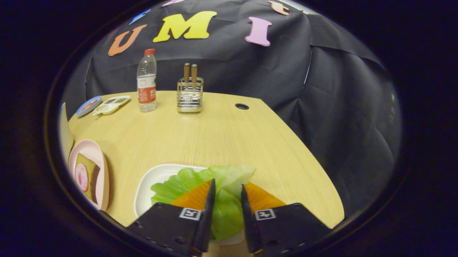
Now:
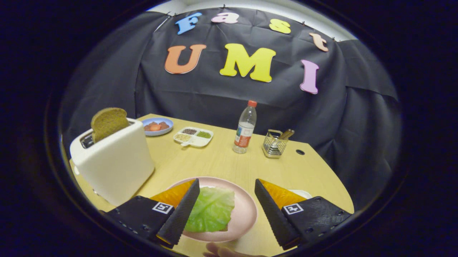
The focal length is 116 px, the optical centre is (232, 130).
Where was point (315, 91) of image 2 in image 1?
[266, 43]
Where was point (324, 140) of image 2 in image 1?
[287, 98]
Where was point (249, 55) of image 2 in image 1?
[186, 19]
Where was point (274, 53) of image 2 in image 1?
[215, 13]
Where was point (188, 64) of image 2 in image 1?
[127, 43]
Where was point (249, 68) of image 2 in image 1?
[183, 30]
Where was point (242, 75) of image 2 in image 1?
[176, 37]
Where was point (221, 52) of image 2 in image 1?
[158, 25]
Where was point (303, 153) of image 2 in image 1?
[246, 108]
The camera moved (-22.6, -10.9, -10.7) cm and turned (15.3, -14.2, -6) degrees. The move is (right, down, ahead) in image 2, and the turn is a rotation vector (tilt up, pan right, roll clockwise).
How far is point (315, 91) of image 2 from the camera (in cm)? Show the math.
Same point in image 1: (266, 43)
Lens distortion: too large to triangulate
Depth by eye ≈ 64.7 cm
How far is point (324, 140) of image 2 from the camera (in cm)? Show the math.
Same point in image 1: (287, 98)
Lens distortion: too large to triangulate
Depth by eye ≈ 73.2 cm
